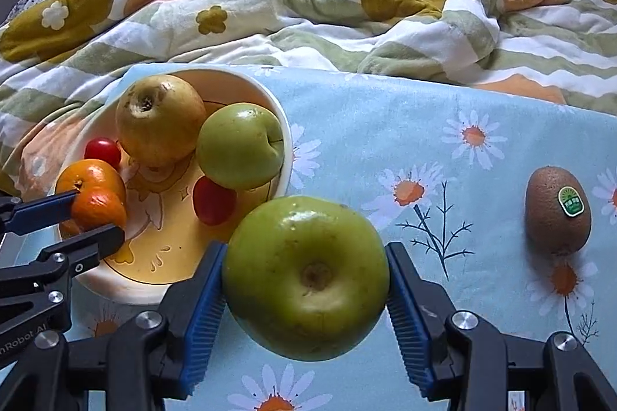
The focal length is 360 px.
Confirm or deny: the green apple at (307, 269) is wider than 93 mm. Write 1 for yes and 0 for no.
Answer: 0
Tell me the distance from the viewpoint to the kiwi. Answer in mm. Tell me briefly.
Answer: The estimated depth of the kiwi from the camera is 182 mm.
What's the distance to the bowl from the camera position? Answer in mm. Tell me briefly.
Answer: The depth of the bowl is 243 mm.
